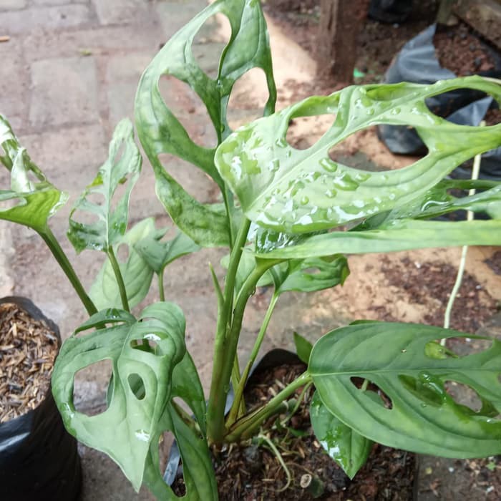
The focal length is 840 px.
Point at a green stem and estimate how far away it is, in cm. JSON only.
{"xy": [220, 343], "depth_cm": 43.0}
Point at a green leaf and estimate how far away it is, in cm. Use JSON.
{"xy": [127, 364], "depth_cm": 39.1}
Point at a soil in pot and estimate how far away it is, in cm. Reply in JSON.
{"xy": [304, 459], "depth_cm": 49.1}
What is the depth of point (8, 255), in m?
0.67
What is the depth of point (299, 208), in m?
0.36
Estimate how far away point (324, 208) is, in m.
0.35
